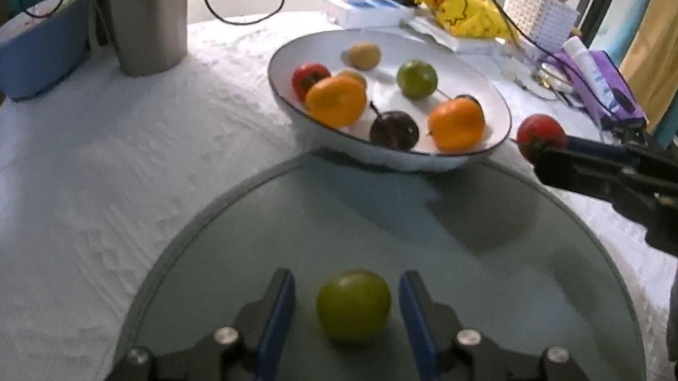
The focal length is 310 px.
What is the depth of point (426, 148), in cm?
19.0
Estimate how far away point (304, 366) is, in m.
0.108
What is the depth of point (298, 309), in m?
0.123
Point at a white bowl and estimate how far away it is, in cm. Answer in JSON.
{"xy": [325, 48], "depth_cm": 23.6}
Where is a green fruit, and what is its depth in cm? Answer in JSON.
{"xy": [352, 305], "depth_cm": 10.3}
